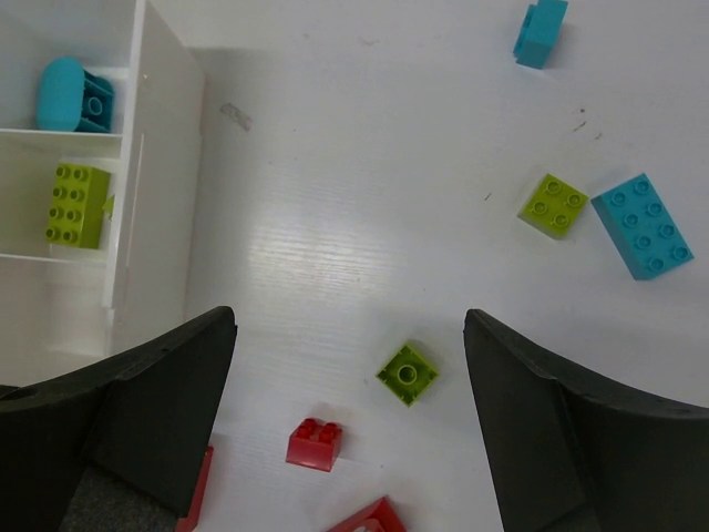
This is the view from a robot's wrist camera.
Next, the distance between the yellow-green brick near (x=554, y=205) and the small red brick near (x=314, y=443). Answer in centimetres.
The vector from the yellow-green brick near (x=554, y=205) to the small red brick near (x=314, y=443) has a length of 22.7 cm.
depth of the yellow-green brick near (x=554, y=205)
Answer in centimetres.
The camera sees the yellow-green brick near (x=554, y=205) at a depth of 28.9 cm.
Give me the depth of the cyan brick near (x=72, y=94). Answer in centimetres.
The camera sees the cyan brick near (x=72, y=94) at a depth of 32.4 cm.
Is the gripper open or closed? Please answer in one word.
Open
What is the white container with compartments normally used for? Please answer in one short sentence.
It is normally used for storing and sorting items.
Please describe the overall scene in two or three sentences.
Toy building bricks in green, blue and red are scattered across a white surface. A white container with compartments stands at the left, with a blue piece and a green brick in separate sections. Two dark gripper fingers extend into view from the lower left and lower right.
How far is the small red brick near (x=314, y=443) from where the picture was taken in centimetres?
Along the camera's viewing axis, the small red brick near (x=314, y=443) is 29.2 cm out.
